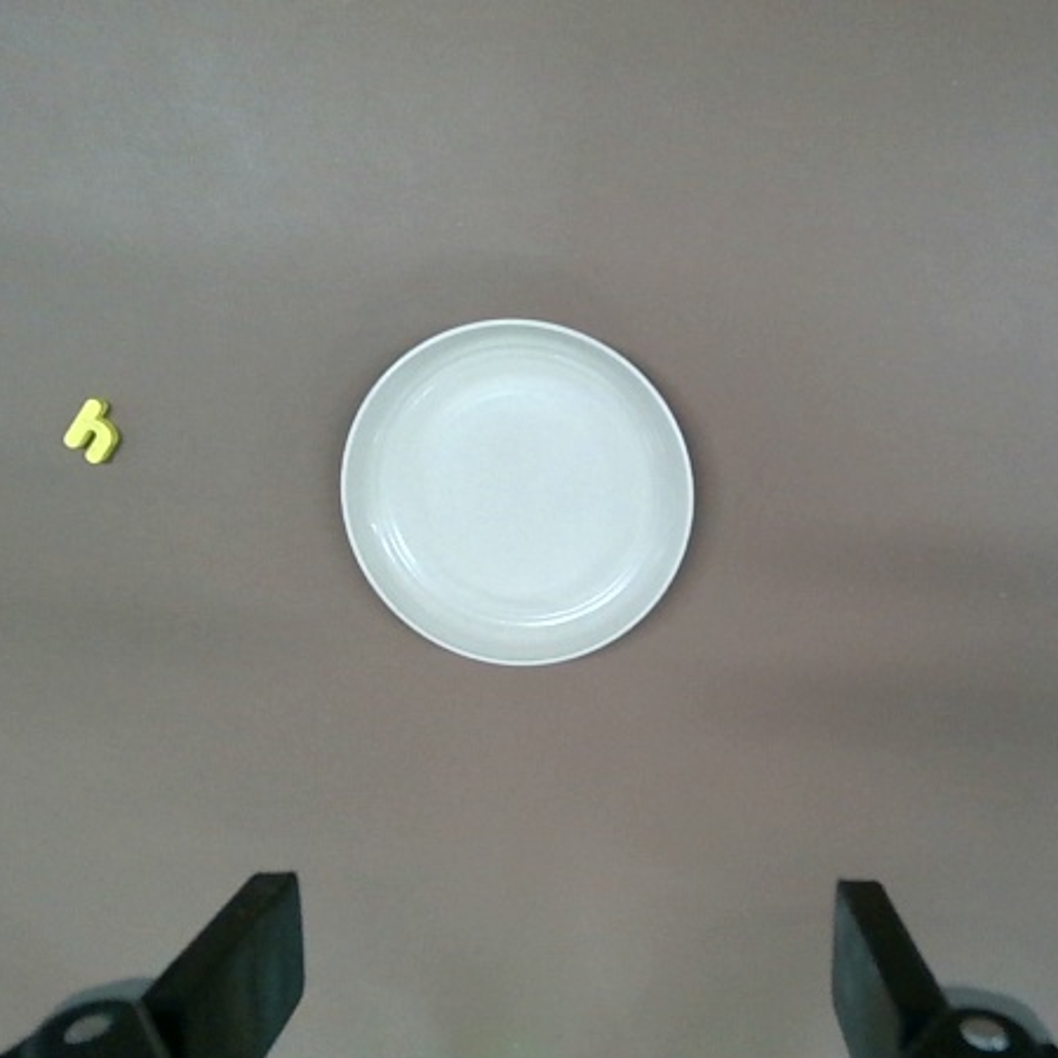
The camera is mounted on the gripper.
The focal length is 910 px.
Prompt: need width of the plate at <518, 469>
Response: Around 19.9 cm

